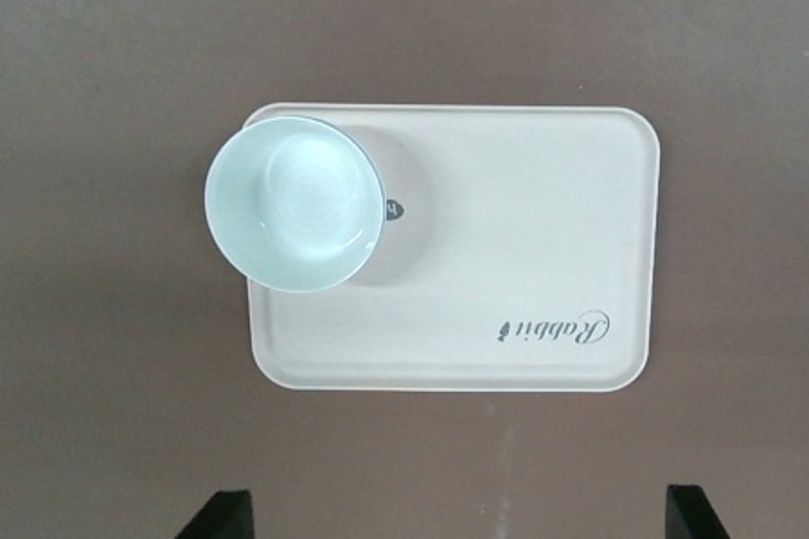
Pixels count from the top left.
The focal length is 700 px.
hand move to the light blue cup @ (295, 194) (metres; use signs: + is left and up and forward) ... (0.144, 0.063, 0.350)
